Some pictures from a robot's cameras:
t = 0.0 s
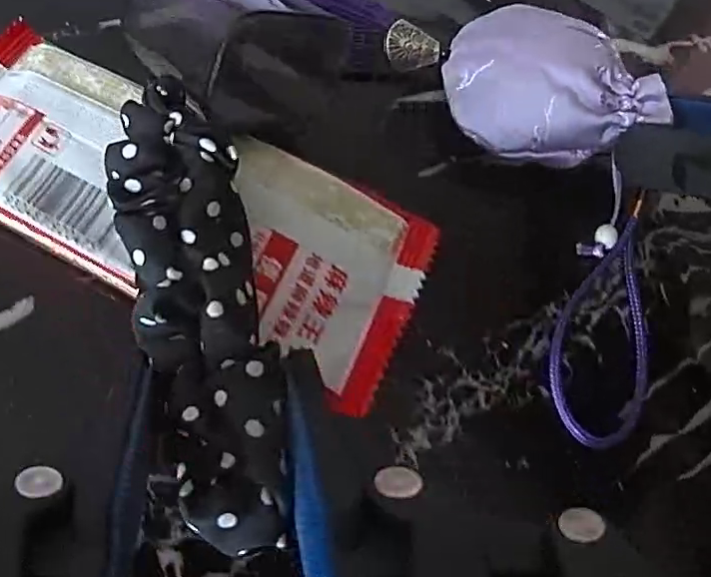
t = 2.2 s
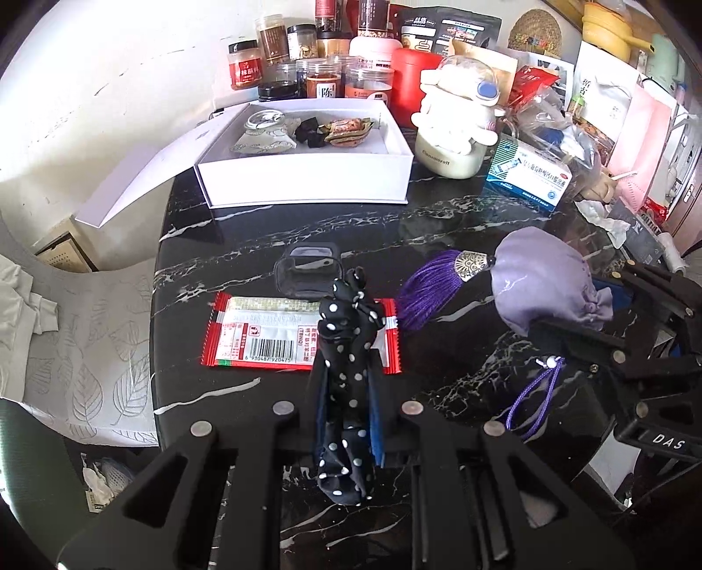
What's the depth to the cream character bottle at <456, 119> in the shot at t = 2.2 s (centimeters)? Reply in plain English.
Looking through the camera, the cream character bottle at <456, 119> in the shot at t = 2.2 s is about 24.5 cm away.
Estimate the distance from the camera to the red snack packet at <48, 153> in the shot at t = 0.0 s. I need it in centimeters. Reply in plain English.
The camera is separated from the red snack packet at <48, 153> in the shot at t = 0.0 s by 13.7 cm.
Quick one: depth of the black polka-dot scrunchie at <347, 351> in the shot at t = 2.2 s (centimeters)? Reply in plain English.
The distance between the camera and the black polka-dot scrunchie at <347, 351> in the shot at t = 2.2 s comes out to 10.6 cm.
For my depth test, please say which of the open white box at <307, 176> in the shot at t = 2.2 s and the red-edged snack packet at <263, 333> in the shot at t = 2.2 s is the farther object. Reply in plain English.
Between the open white box at <307, 176> in the shot at t = 2.2 s and the red-edged snack packet at <263, 333> in the shot at t = 2.2 s, the one lying at greater depth is the open white box.
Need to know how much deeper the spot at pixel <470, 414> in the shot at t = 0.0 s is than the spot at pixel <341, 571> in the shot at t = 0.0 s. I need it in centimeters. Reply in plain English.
The front-to-back separation from the spot at pixel <341, 571> in the shot at t = 0.0 s back to the spot at pixel <470, 414> in the shot at t = 0.0 s is 8.3 cm.
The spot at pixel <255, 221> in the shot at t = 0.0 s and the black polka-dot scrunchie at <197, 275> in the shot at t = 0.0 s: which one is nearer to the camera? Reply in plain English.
In the depth comparison of the spot at pixel <255, 221> in the shot at t = 0.0 s and the black polka-dot scrunchie at <197, 275> in the shot at t = 0.0 s, the closer one is the black polka-dot scrunchie at <197, 275> in the shot at t = 0.0 s.
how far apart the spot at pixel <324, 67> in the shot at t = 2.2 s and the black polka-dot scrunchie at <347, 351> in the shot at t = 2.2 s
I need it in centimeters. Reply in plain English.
Going straight from the spot at pixel <324, 67> in the shot at t = 2.2 s to the black polka-dot scrunchie at <347, 351> in the shot at t = 2.2 s covers 45.6 cm.
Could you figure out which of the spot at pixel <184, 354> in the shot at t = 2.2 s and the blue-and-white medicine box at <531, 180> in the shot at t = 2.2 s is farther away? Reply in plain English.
When the spot at pixel <184, 354> in the shot at t = 2.2 s and the blue-and-white medicine box at <531, 180> in the shot at t = 2.2 s are compared by camera distance, the farther is the blue-and-white medicine box at <531, 180> in the shot at t = 2.2 s.
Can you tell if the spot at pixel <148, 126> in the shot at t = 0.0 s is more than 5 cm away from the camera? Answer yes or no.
Yes
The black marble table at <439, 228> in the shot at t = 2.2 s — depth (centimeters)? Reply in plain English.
The estimated depth of the black marble table at <439, 228> in the shot at t = 2.2 s from the camera is 26.7 cm.
